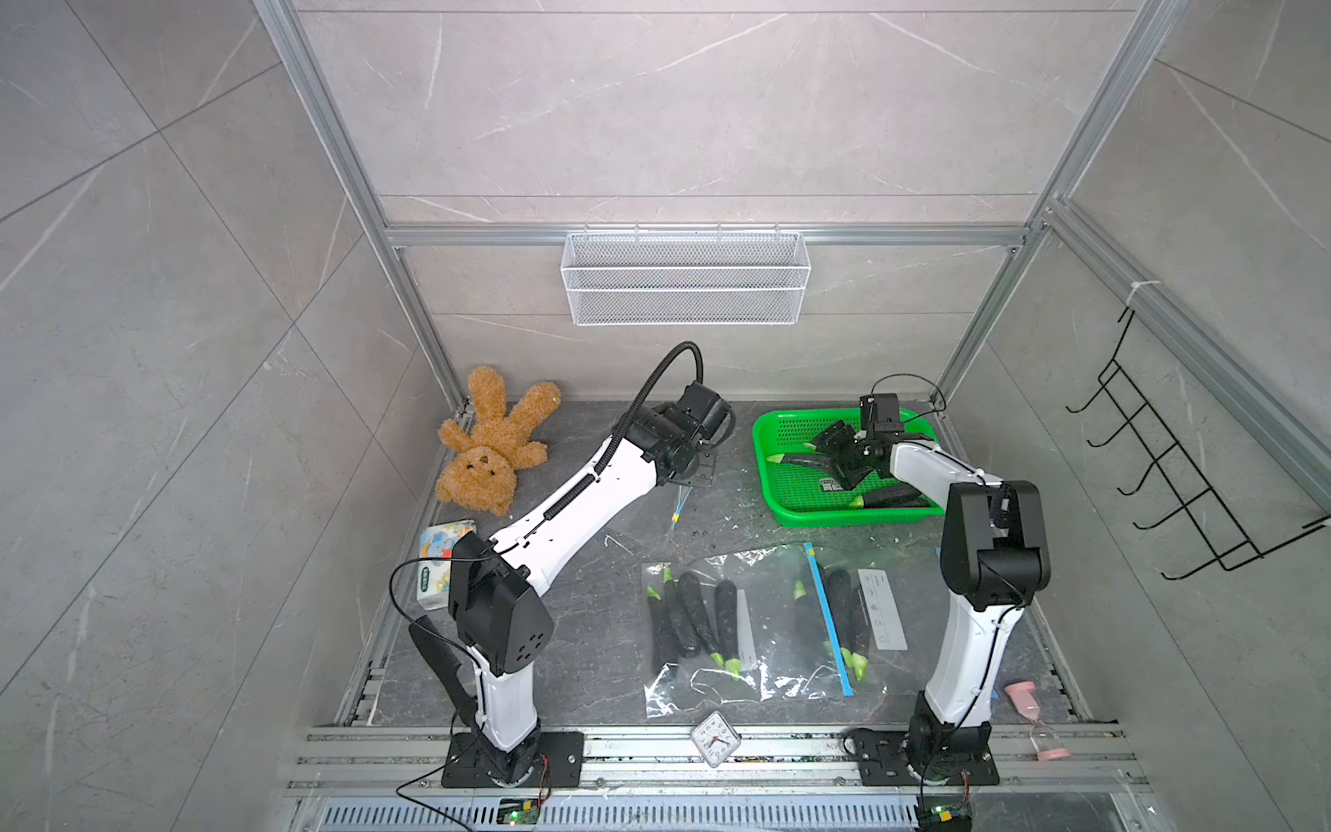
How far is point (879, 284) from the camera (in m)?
1.039
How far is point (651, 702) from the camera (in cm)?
78.6
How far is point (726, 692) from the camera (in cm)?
80.9
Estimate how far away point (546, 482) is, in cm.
108.0
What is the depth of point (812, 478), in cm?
107.8
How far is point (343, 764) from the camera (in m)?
0.765
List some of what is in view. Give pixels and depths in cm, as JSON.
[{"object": "pink sand timer", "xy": [1025, 695], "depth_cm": 79.8}]
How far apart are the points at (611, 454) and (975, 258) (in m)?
0.880
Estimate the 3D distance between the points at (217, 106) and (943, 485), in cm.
100.1
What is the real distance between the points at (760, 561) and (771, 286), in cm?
50.3
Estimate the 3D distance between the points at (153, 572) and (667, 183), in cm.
86.9
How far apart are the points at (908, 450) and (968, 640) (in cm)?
26.0
